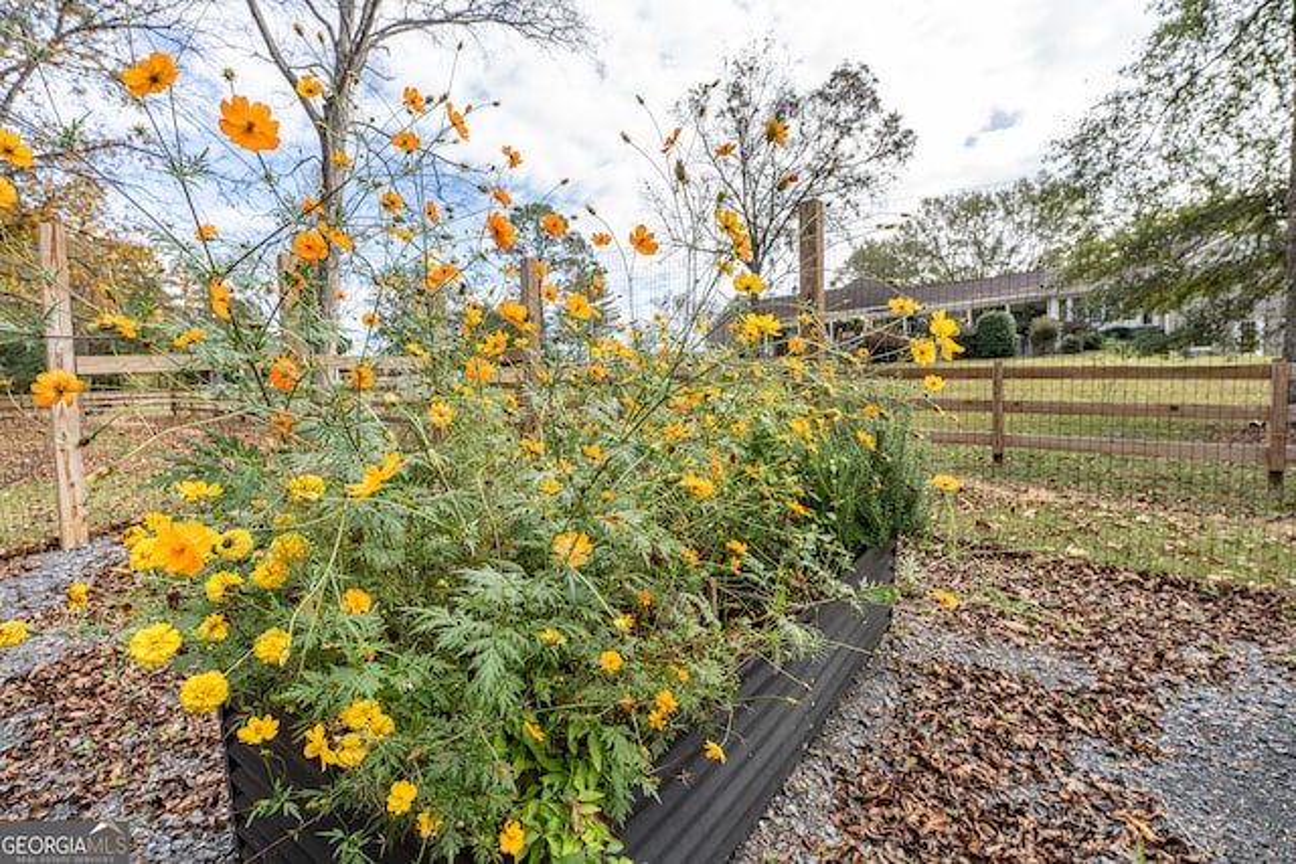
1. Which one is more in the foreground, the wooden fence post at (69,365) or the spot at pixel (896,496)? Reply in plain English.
In this photo, of the wooden fence post at (69,365) and the spot at pixel (896,496), the one closer to the camera is the spot at pixel (896,496).
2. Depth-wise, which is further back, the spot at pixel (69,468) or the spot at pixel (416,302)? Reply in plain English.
Of the spot at pixel (69,468) and the spot at pixel (416,302), the one with the larger depth is the spot at pixel (69,468).
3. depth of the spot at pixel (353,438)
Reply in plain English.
Looking through the camera, the spot at pixel (353,438) is about 180 cm away.
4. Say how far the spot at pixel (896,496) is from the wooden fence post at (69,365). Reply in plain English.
The straight-line distance between the spot at pixel (896,496) and the wooden fence post at (69,365) is 465 cm.
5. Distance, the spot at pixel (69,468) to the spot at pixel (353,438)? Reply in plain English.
Straight-line distance, the spot at pixel (69,468) to the spot at pixel (353,438): 376 cm.
